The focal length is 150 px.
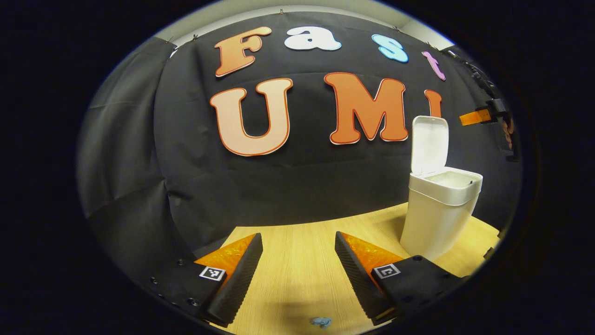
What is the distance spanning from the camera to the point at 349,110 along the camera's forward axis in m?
0.482

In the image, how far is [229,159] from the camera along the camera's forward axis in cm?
54.5

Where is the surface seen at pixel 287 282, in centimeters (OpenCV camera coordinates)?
(-2.7, 36.3, 31.2)

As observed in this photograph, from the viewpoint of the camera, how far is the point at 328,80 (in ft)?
1.462

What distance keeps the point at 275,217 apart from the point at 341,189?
320 mm

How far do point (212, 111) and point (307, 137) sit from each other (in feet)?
1.336

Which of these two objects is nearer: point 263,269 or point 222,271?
point 222,271

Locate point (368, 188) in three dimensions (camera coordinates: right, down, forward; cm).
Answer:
(30.8, 8.7, 58.6)

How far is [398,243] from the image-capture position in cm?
38.5

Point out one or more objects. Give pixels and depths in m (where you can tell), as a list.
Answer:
- wooden table (302, 265): 0.387 m
- small blue crumpled paper (320, 321)
- white desktop bin (439, 214)

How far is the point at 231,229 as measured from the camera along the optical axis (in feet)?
2.083

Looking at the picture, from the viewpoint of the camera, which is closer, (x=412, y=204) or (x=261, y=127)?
(x=412, y=204)

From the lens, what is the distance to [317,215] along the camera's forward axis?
63.5cm

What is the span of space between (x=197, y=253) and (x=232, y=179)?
18.60 inches

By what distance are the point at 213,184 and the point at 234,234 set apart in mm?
285

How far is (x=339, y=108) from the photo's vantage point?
48.3 cm

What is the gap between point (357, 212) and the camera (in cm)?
65.0

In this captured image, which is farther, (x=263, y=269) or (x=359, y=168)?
(x=359, y=168)
